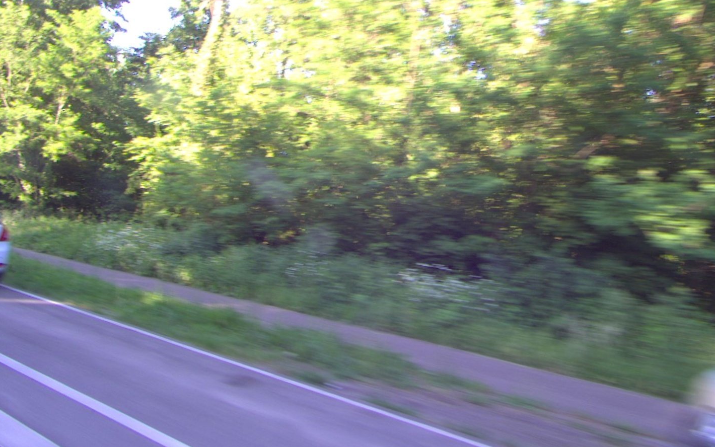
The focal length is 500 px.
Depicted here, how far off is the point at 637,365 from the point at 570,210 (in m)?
3.36

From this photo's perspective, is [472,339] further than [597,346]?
Yes

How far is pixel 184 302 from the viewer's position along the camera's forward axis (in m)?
9.21

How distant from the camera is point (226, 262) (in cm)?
1262

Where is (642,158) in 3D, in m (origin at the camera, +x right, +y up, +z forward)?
(5.82, 1.28, 9.97)

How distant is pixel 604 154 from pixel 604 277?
9.65ft

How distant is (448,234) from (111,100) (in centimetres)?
2311

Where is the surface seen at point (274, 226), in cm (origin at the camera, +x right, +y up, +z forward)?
(-216, -8, 1311)

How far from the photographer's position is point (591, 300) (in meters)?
8.43

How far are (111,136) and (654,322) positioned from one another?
26.4 meters

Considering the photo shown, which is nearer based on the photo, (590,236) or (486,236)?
(590,236)

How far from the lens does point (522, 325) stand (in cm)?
904

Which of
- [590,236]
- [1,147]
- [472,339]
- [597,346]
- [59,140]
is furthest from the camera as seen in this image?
[59,140]

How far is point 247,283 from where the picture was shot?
37.4 ft

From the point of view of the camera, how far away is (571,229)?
10.1m

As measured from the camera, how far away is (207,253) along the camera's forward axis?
1297 centimetres

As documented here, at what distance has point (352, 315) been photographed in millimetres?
9757

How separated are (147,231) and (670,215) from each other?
1395 centimetres

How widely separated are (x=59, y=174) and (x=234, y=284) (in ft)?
78.5

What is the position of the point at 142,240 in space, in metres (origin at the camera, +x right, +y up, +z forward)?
(-6.23, -0.50, 14.77)

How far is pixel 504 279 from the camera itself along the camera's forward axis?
31.7 feet

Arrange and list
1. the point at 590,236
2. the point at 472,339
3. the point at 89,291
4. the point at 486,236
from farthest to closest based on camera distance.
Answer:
the point at 486,236
the point at 590,236
the point at 89,291
the point at 472,339

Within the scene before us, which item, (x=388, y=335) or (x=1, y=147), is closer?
(x=388, y=335)
